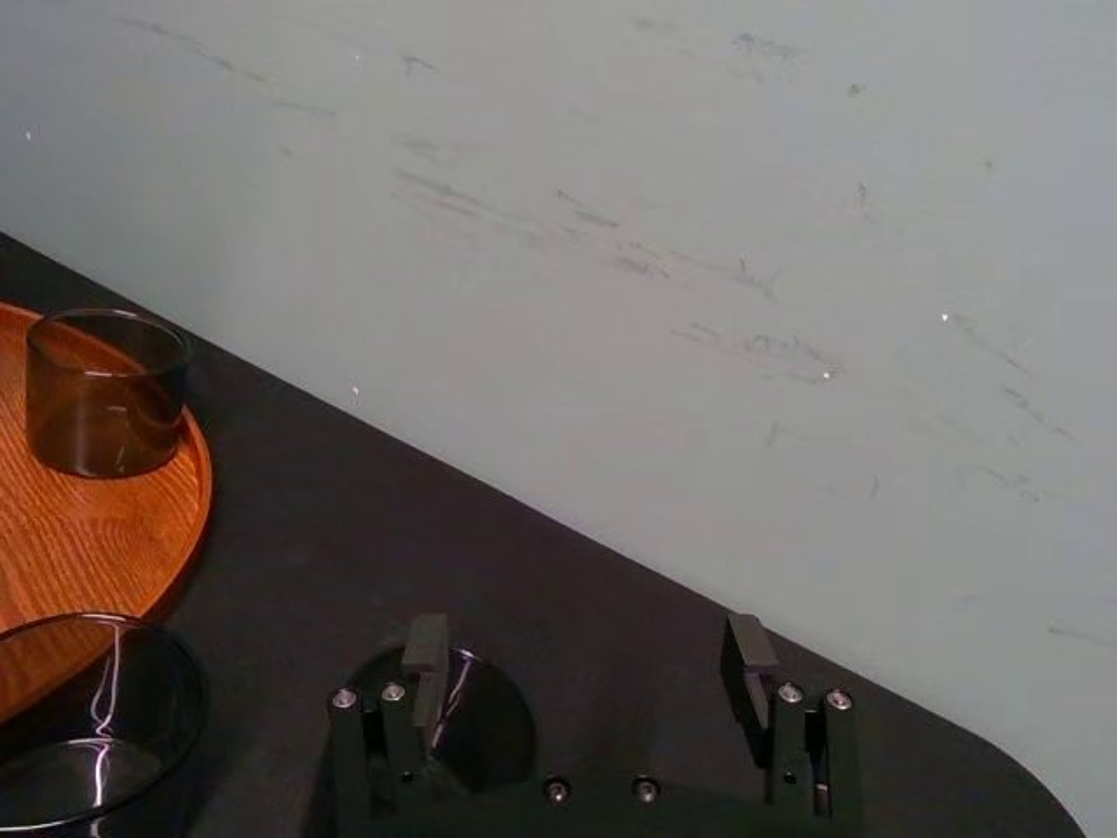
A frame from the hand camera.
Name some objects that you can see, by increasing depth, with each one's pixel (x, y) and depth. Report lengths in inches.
round wooden tray: [68, 543]; 11.3 in
brown glass cup: [105, 390]; 11.9 in

